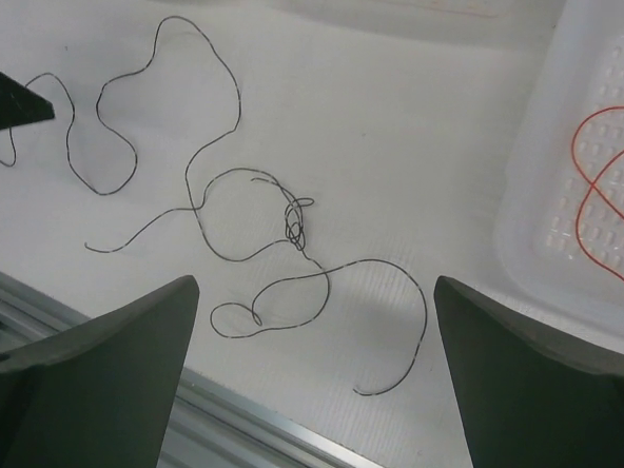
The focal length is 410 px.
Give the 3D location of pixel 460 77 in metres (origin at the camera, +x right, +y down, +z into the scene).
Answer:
(0.132, -0.140, 0.363)

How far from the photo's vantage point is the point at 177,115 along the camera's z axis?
0.438m

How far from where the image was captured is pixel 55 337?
8.7 cm

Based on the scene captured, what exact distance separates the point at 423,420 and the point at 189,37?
1.468 feet

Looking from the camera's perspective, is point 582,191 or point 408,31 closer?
point 582,191

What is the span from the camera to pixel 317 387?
0.353 meters

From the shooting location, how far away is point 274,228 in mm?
387

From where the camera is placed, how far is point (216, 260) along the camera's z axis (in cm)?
39.8

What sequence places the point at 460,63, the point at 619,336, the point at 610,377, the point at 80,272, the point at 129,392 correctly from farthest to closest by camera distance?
1. the point at 80,272
2. the point at 460,63
3. the point at 619,336
4. the point at 129,392
5. the point at 610,377

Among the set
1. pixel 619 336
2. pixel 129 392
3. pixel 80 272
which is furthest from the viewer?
pixel 80 272

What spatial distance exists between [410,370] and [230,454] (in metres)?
0.180

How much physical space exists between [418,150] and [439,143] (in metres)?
0.018

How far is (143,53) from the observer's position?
1.521ft

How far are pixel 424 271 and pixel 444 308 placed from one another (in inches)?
8.31

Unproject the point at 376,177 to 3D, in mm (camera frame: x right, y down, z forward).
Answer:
(59, -51, 369)

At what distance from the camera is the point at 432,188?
1.160ft

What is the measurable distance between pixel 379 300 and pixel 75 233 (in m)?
0.339

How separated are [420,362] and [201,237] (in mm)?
235

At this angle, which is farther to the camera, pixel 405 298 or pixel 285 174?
pixel 285 174

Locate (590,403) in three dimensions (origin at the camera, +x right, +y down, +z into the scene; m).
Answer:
(0.045, 0.027, 0.064)

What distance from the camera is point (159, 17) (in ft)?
1.528

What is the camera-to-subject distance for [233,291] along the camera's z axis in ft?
1.274

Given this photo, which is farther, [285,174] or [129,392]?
[285,174]
